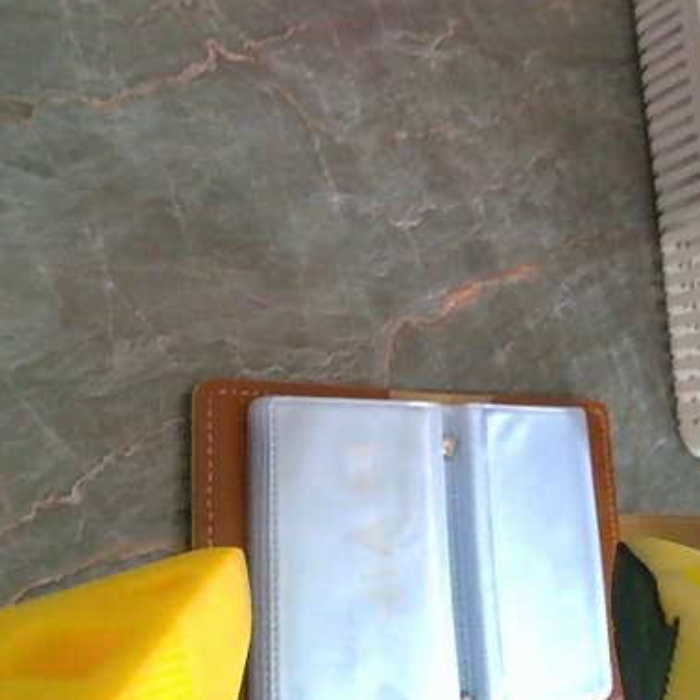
- I need to line up with the opened card holder at pixel x=410, y=567. How far sideways?
- 0.2 inches to the left.
- Forward gap along the gripper's pointing direction between gripper tips and the opened card holder at pixel x=410, y=567?
[A] 0.9 inches
[B] 1.6 inches
[C] 5.1 inches
[D] 2.9 inches
- [D]
